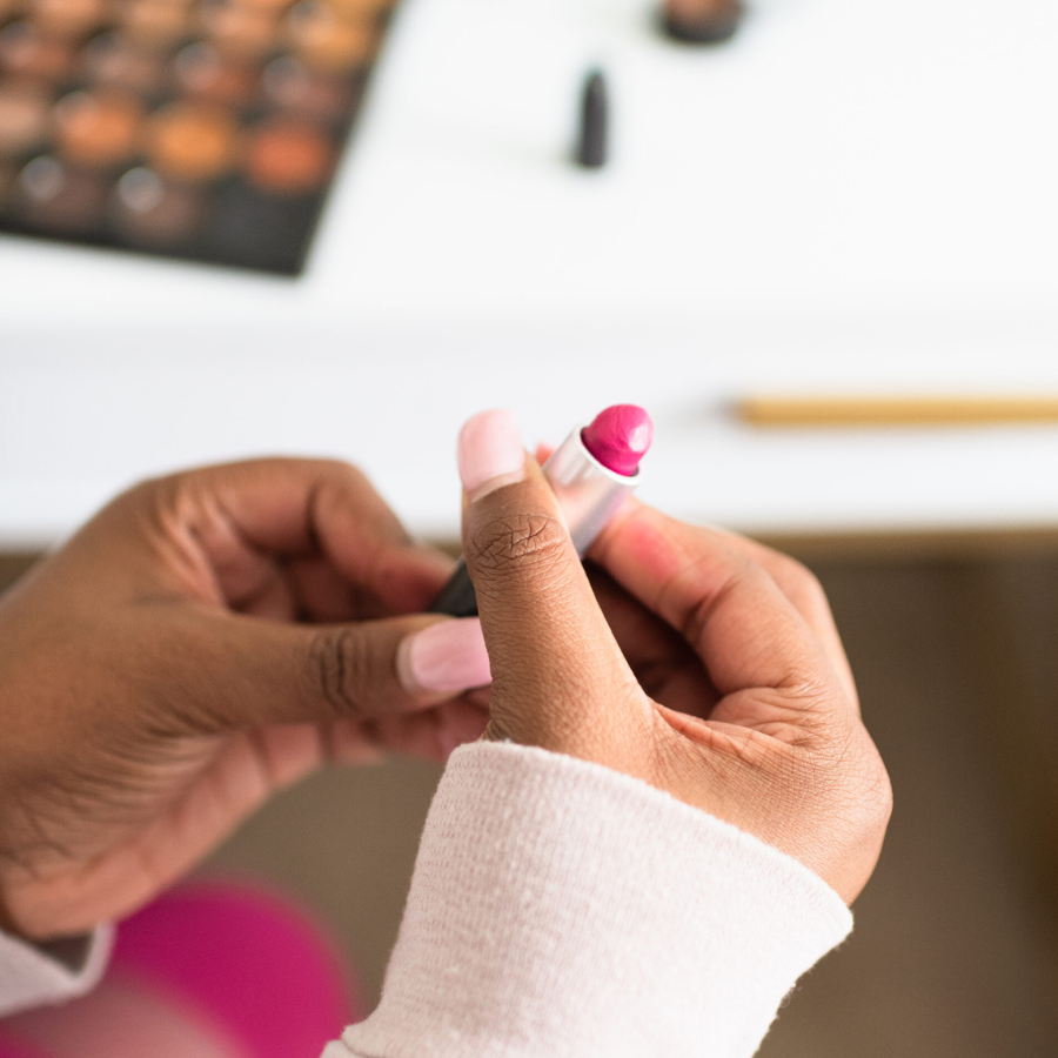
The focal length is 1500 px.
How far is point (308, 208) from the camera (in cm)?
42.9
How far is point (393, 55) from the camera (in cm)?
47.0
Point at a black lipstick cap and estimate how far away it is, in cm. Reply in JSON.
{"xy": [594, 121], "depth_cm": 43.4}
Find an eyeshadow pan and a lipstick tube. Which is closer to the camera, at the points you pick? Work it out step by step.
Eyeshadow pan: at (156, 208), depth: about 42.9 cm
Lipstick tube: at (576, 504), depth: about 29.9 cm
Depths: 29.9 < 42.9
Closer: lipstick tube
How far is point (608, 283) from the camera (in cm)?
41.5
